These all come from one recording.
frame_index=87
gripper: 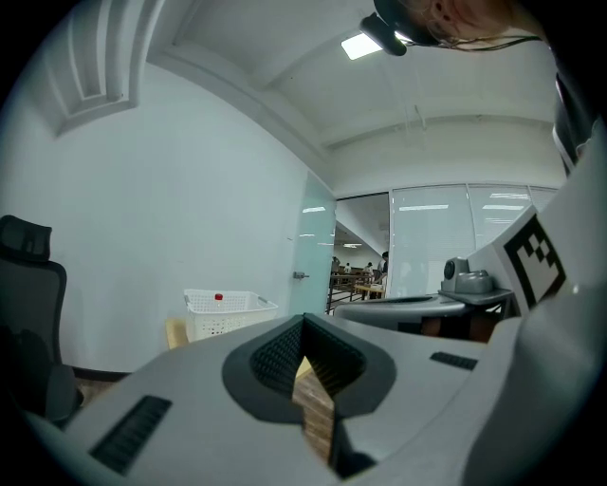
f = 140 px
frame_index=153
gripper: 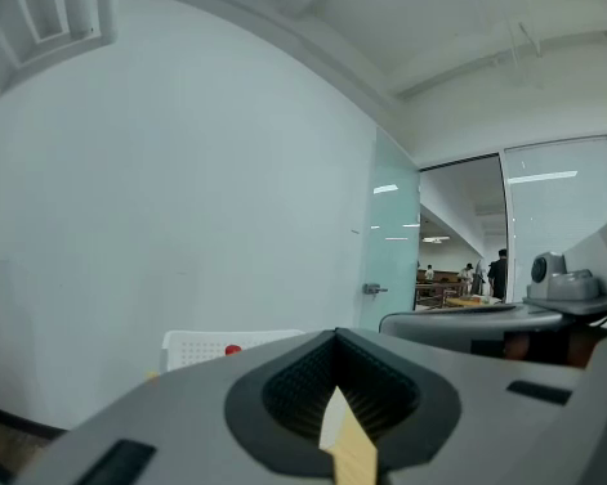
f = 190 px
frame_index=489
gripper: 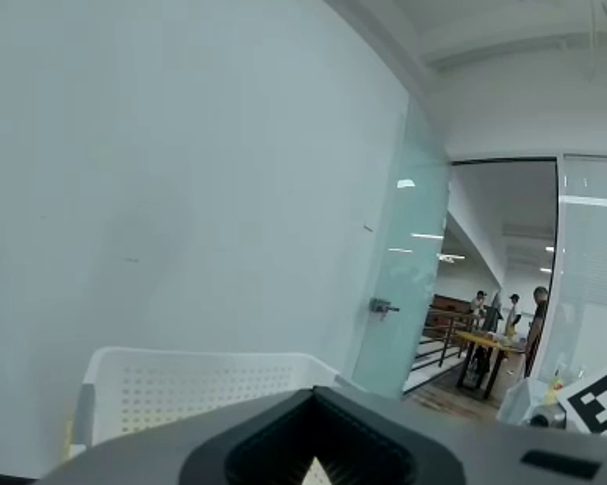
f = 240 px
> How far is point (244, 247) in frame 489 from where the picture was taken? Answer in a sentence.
The camera's distance to point (244, 247) in frame 489 comes out to 0.87 m.
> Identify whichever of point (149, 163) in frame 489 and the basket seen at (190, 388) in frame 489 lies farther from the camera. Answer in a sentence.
Of point (149, 163) in frame 489 and the basket seen at (190, 388) in frame 489, the one sitting further away is point (149, 163) in frame 489.
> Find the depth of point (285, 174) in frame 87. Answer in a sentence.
The distance between the lens and point (285, 174) in frame 87 is 1.58 m.
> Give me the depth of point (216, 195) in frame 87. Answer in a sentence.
As far as I can tell, point (216, 195) in frame 87 is 1.02 m from the camera.
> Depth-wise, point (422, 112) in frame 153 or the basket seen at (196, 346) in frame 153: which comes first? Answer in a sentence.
Between point (422, 112) in frame 153 and the basket seen at (196, 346) in frame 153, the lens is nearest to the basket seen at (196, 346) in frame 153.
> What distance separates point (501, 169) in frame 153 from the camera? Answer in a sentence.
Seen from the camera, point (501, 169) in frame 153 lies at a depth of 1.19 m.
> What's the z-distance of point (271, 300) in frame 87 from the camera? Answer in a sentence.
The camera is separated from point (271, 300) in frame 87 by 1.48 m.
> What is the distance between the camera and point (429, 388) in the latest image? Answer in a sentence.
Point (429, 388) in the latest image lies at roughly 2.98 m from the camera.
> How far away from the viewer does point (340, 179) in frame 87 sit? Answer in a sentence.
The distance from the camera to point (340, 179) in frame 87 is 2.45 m.
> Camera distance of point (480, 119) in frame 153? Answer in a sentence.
From where the picture was taken, point (480, 119) in frame 153 is about 1.31 m away.
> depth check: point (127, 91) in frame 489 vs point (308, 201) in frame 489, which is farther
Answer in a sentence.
Between point (308, 201) in frame 489 and point (127, 91) in frame 489, the one that lies farther from the camera is point (308, 201) in frame 489.
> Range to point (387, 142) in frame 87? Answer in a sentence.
Looking through the camera, point (387, 142) in frame 87 is about 1.98 m away.
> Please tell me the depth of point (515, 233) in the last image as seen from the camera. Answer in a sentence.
Point (515, 233) in the last image appears at a camera distance of 3.61 m.
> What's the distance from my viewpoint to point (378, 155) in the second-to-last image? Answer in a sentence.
From where the picture was taken, point (378, 155) in the second-to-last image is about 1.47 m away.
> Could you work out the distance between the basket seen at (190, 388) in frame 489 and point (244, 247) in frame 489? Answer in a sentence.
As the crow flies, the basket seen at (190, 388) in frame 489 to point (244, 247) in frame 489 is 0.61 m.
